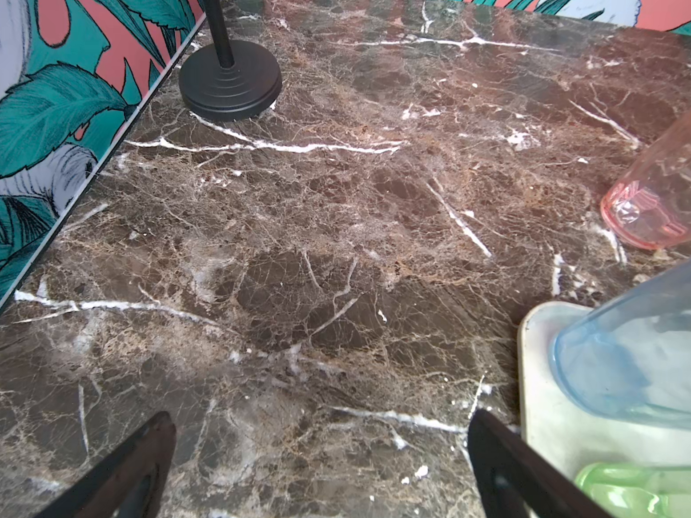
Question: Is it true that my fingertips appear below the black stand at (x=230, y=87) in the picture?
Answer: Yes.

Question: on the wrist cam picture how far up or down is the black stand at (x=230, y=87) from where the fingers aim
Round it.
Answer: Just 9 centimetres up.

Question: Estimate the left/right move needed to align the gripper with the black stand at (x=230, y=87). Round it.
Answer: Just about 9 centimetres to the left.

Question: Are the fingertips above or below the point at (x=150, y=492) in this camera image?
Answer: In the camera image, the fingertips are above the point at (x=150, y=492).

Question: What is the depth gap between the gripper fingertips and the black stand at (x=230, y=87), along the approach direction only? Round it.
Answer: Something like 30 centimetres.

